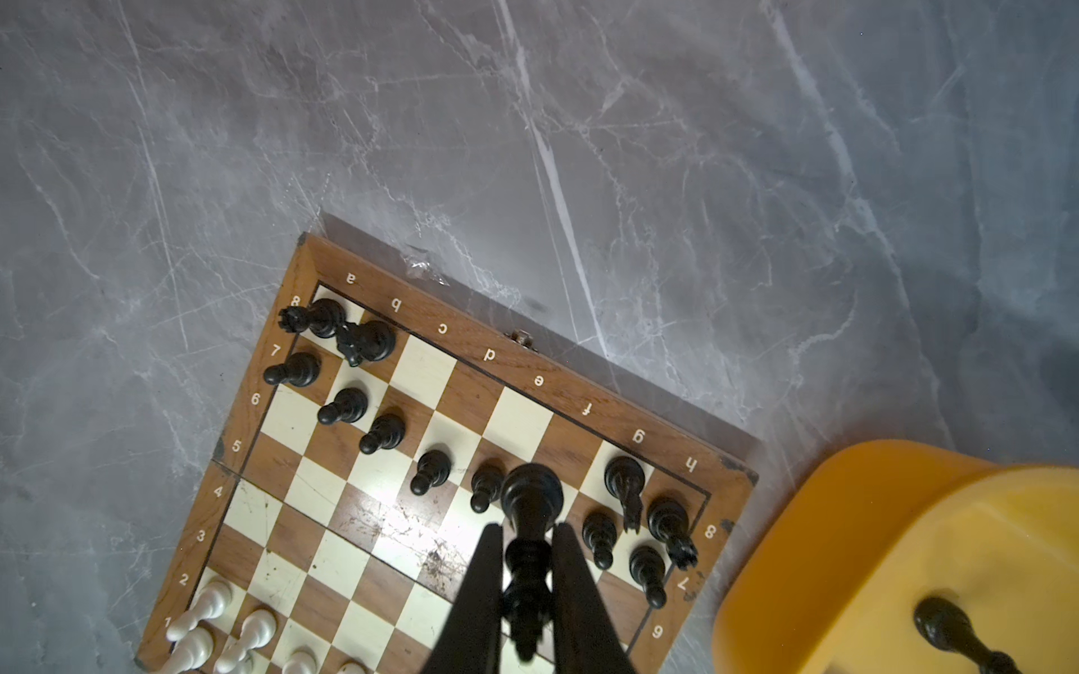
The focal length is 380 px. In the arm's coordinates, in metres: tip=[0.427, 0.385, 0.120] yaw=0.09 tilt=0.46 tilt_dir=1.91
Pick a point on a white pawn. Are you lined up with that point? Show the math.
White pawn: at (215, 595)
Going straight down, the gripper lands at: (523, 542)
Gap right in the image ≈ -0.166 m
Gap up in the image ≈ -0.078 m
Image right, in the arm's axes = (cos(yaw), sin(yaw)) = (cos(0.09), sin(0.09)) = (0.996, 0.090)
Image up, in the arm's axes = (-sin(yaw), cos(yaw)) = (-0.090, 0.996)
Move = gap right × image right + gap up × image up = -0.166 × (0.996, 0.090) + (-0.078) × (-0.090, 0.996) = (-0.158, -0.093) m
Target = tip + move = (0.427, 0.385) + (-0.158, -0.093) = (0.269, 0.292) m
Length of the move = √((-0.158)² + (-0.093)²) = 0.183 m
Lined up (within 0.02 m)? 0.183 ≥ 0.02, so no
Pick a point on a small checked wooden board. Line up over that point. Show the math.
Small checked wooden board: at (309, 523)
Going straight down, the gripper lands at: (523, 542)
Gap right in the image ≈ -0.118 m
Gap up in the image ≈ -0.044 m, ignoring height (the point only appears above the landing spot because of the viewpoint)
Image right, in the arm's axes = (cos(yaw), sin(yaw)) = (cos(0.09), sin(0.09)) = (0.996, 0.090)
Image up, in the arm's axes = (-sin(yaw), cos(yaw)) = (-0.090, 0.996)
Move = gap right × image right + gap up × image up = -0.118 × (0.996, 0.090) + (-0.044) × (-0.090, 0.996) = (-0.114, -0.054) m
Target = tip + move = (0.427, 0.385) + (-0.114, -0.054) = (0.313, 0.331) m
Length of the move = √((-0.114)² + (-0.054)²) = 0.126 m
Lined up before moving (within 0.02 m)? 0.126 ≥ 0.02, so no
